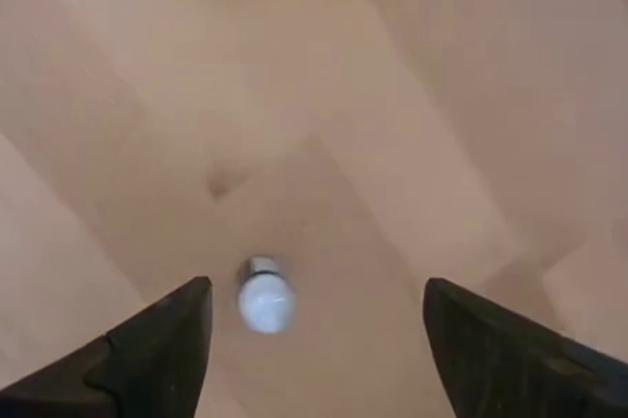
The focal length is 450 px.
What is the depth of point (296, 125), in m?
0.174
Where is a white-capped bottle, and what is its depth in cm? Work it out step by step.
Location: (267, 297)
Opposite edges: (238, 295), (293, 295)
Span in the image = 293 - 238 = 55 px
Real span ≈ 1.8 cm
Depth = focal length · real span / span in the image = 450 · 1.8 / 55 = 14.7 cm
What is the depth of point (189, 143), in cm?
16.9
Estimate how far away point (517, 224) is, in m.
0.194
